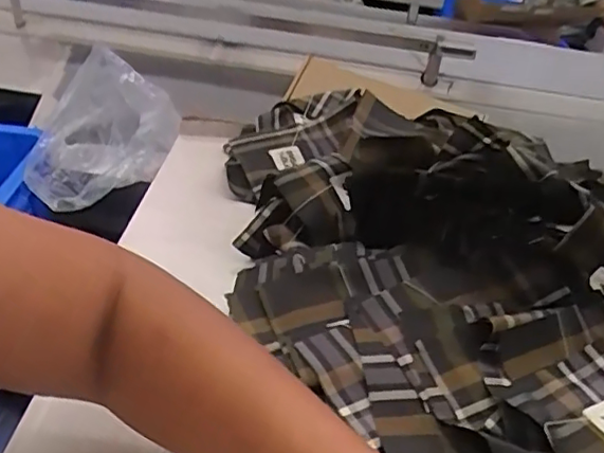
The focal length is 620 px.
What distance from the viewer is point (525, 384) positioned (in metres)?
0.426

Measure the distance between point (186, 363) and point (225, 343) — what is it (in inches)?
0.86

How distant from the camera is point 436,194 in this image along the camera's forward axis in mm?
495

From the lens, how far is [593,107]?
152.4cm

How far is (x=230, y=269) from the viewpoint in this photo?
56.3 cm

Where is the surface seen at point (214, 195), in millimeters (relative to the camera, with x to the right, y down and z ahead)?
(-93, -33, 660)

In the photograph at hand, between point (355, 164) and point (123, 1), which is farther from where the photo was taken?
point (123, 1)

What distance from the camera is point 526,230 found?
496 millimetres

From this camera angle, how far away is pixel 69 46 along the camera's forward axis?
1086mm

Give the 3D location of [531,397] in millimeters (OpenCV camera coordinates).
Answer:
(152, 113, 412)

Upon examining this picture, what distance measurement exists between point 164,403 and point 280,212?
0.849ft

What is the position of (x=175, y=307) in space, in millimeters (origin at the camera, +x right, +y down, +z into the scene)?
(-68, 43, 331)

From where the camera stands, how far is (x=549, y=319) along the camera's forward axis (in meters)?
0.454

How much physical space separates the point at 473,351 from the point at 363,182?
0.564 ft

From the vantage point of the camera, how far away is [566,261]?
1.596ft

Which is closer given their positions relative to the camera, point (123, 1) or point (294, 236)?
point (294, 236)

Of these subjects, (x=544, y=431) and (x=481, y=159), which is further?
(x=481, y=159)

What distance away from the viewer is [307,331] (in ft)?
1.444

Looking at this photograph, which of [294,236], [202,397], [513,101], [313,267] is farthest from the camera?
[513,101]

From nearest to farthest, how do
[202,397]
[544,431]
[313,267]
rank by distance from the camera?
[202,397]
[544,431]
[313,267]

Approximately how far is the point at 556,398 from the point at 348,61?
1.004m

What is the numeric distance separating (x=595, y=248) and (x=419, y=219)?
0.449 feet

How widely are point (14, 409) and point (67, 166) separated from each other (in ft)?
0.992
